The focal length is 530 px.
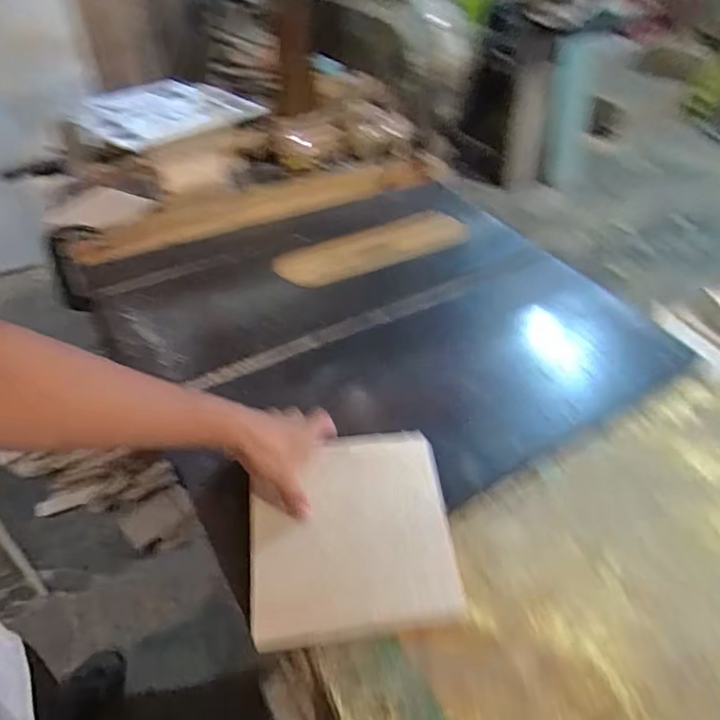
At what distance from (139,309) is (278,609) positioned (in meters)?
0.52

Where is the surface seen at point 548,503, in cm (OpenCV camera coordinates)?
(21.9, 16.7, 61.9)

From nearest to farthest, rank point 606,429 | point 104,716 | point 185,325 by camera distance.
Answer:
1. point 606,429
2. point 185,325
3. point 104,716

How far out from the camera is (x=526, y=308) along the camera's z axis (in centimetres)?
87.2

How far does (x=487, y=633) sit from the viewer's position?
515 millimetres

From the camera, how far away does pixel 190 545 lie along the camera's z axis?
4.781 feet

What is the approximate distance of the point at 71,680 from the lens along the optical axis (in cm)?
122.1

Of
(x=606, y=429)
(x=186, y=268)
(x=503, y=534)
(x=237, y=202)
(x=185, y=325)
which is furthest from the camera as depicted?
(x=237, y=202)

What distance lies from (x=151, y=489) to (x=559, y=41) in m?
2.44

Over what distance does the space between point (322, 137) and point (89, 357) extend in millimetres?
911

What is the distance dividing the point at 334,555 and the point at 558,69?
2.59 meters

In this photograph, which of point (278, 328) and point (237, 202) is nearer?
point (278, 328)

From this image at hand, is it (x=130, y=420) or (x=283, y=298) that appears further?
(x=283, y=298)

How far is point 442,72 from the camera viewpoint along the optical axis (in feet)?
4.36

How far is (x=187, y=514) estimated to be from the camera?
4.868 feet

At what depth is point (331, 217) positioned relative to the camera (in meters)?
1.07

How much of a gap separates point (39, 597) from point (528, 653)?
132.0cm

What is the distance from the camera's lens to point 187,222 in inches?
38.61

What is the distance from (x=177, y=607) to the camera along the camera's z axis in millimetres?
1360

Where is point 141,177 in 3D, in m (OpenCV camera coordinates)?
(-0.447, -0.374, 1.090)

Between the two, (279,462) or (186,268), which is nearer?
(279,462)

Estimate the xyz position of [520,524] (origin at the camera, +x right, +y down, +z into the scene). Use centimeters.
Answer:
(18.0, 18.5, 59.8)

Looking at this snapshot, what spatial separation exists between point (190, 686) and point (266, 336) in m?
0.93
